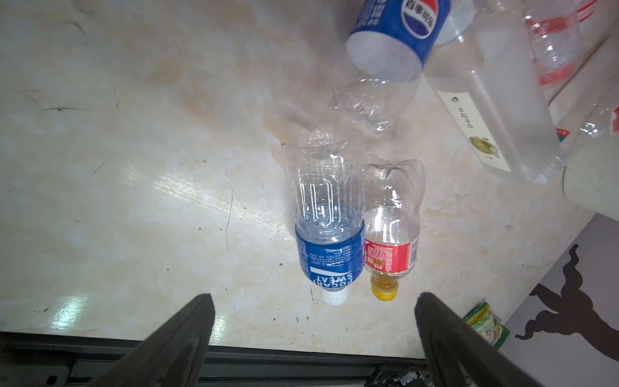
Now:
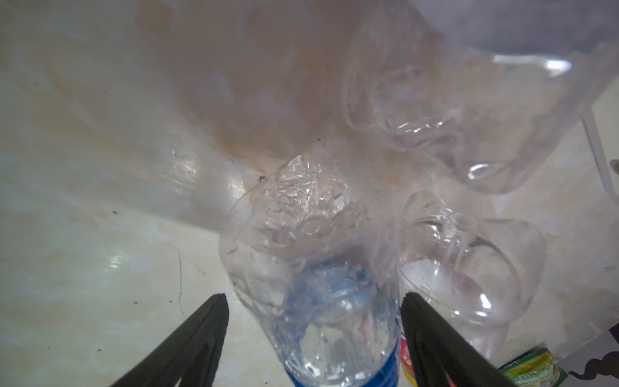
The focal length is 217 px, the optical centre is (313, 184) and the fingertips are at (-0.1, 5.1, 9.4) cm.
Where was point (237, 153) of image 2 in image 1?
[273, 128]
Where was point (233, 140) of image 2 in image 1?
[270, 122]
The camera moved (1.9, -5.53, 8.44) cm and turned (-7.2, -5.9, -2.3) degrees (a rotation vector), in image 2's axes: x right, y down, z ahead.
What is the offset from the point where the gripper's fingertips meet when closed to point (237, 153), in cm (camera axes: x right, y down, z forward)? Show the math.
In image 1: (273, 128)
Lens distortion: small
Without the rotation = (273, 128) rotated by (7.2, 5.9, 2.3) degrees = (297, 98)
Disparity in x = 297 - 237 = 60 px
Pixels from centre = 297 - 313 = -16 px
Depth = (focal length · move right - pixels from centre · move ahead) / disparity = (217 · 1.9 - (-16) · 8.44) / 60 = (412.3 - (-135.04)) / 60 = 547.34 / 60 = 9.1 cm
Right of the camera = (x - centre x) · depth / focal length = (237 - 313) · 9.1 / 217 = -3.2 cm
Down from the camera = (y - centre y) · depth / focal length = (153 - 184) · 9.1 / 217 = -1.3 cm
Offset = (right, down, depth) - fingertips = (-3.2, -1.3, 9.1) - (-0.1, 5.1, 9.4) = (-3.1, -6.4, -0.3) cm
Between the fingers? no
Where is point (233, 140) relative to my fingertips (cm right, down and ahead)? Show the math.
In image 1: (270, 122)
Lens distortion: small
Without the rotation = (270, 122) rotated by (7.2, 5.9, 2.3) degrees = (295, 91)
Disparity in x = 295 - 233 = 62 px
Pixels from centre = 295 - 313 = -18 px
Depth = (focal length · move right - pixels from centre · move ahead) / disparity = (217 · 1.9 - (-18) · 8.44) / 62 = (412.3 - (-151.92)) / 62 = 564.22 / 62 = 9.1 cm
Right of the camera ≈ -3.3 cm
Down from the camera ≈ -1.7 cm
Offset = (right, down, depth) - fingertips = (-3.3, -1.7, 9.1) - (-0.1, 5.1, 9.4) = (-3.2, -6.8, -0.3) cm
Between the fingers? no
